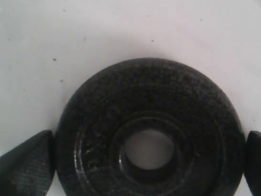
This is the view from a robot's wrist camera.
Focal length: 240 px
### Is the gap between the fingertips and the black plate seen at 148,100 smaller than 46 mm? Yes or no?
Yes.

